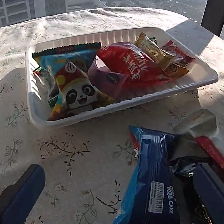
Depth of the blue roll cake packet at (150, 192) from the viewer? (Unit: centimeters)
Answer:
12.5 centimeters
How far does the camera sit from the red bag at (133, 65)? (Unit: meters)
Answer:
0.233 meters
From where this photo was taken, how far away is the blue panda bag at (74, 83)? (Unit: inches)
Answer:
7.0 inches
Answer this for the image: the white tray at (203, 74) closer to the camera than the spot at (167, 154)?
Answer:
nope
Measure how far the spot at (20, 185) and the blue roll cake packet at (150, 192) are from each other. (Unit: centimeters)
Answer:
9.2 centimeters
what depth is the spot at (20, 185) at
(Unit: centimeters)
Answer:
8.0 centimeters
